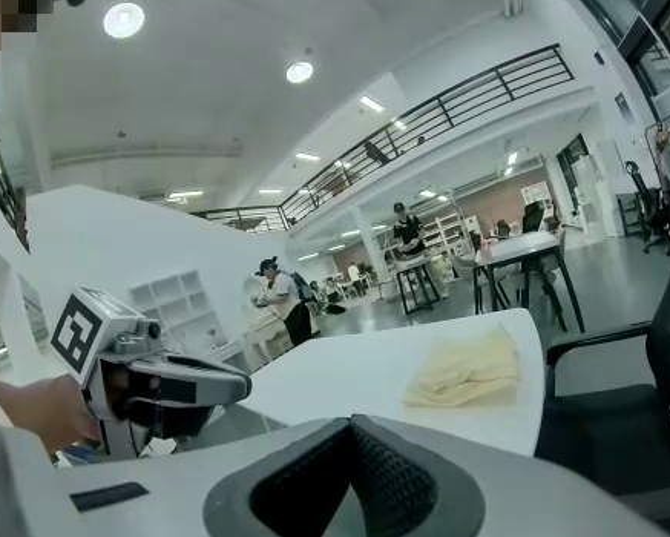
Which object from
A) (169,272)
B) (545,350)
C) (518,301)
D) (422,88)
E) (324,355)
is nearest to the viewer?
(324,355)

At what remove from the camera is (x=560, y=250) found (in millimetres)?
1248

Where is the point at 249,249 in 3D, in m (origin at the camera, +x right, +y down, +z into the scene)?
(-1.587, -0.373, 4.229)

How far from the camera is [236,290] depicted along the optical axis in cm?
368.8

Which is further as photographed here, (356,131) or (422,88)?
(356,131)

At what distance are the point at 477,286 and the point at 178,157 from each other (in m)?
7.96

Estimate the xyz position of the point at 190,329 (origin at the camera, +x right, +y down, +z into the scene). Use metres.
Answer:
(-1.990, 0.778, 2.861)

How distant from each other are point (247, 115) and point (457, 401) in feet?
24.07

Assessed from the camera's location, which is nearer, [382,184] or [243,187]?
[382,184]

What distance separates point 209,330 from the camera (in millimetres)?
3043

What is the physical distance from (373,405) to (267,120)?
24.125 ft

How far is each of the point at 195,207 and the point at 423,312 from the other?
8972 mm

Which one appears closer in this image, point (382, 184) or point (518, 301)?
point (518, 301)

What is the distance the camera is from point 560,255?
1232 millimetres

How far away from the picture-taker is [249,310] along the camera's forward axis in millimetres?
3734

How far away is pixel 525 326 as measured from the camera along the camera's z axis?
20.40 inches

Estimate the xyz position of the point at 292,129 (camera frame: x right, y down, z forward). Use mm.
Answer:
(-1283, -4084, 6426)

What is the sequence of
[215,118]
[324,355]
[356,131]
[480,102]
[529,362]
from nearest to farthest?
1. [529,362]
2. [324,355]
3. [480,102]
4. [215,118]
5. [356,131]

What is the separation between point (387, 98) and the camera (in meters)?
6.37

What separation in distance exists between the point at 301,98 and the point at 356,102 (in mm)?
1809

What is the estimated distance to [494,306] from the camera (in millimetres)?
1554

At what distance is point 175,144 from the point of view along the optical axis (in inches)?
218.79

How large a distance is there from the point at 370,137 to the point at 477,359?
5.92m
